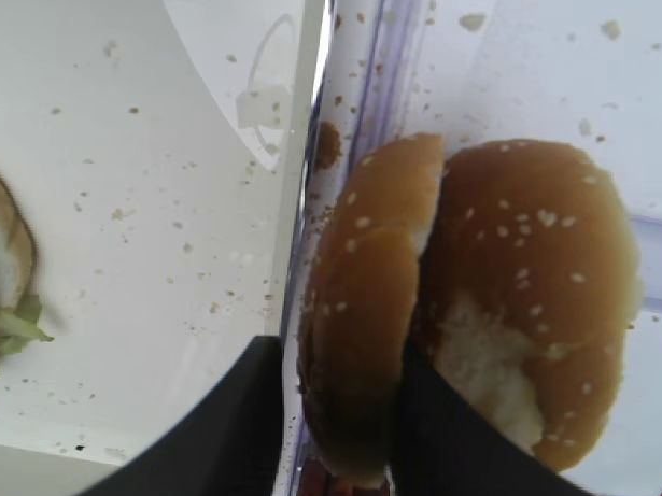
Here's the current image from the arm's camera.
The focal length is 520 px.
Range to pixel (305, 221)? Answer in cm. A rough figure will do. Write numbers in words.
nineteen centimetres
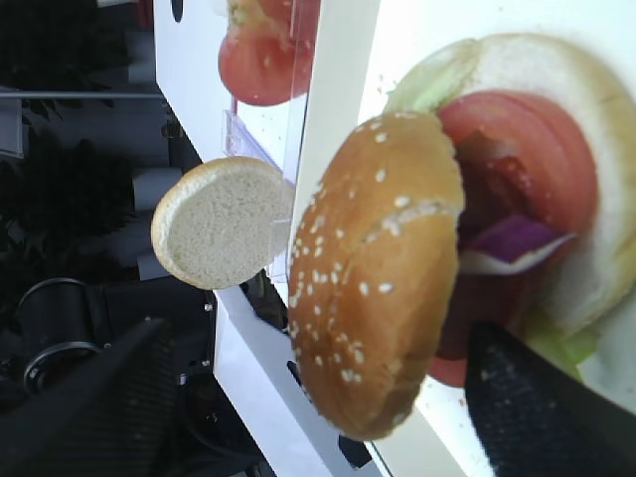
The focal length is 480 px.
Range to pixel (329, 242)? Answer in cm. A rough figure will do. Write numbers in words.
eleven centimetres
